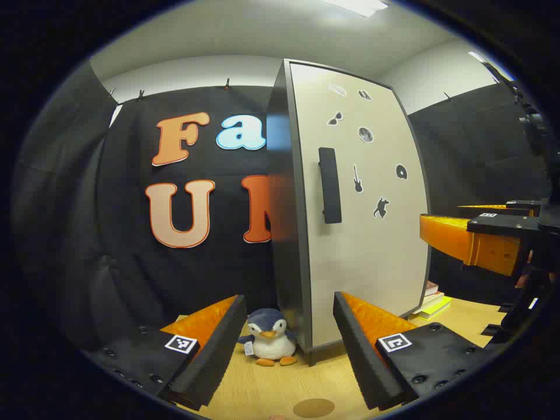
(1) Is point 234,107 nearer the camera than the black vertical handle located at 329,185, or is it the reverse?
Solution: Going with the black vertical handle located at 329,185.
(2) How far from the camera would you say the small penguin plush located at 269,344 is in inches?
Solution: 13.4 inches, roughly.
(3) Tell me if point 167,270 is nearer to the camera than 50 inches.
Solution: Yes.
(4) How far off is point 311,224 from whoever took this picture in inches?
Solution: I'd say 13.3 inches.
(5) Range to point 270,342 in inches?
Solution: I'd say 13.5 inches.
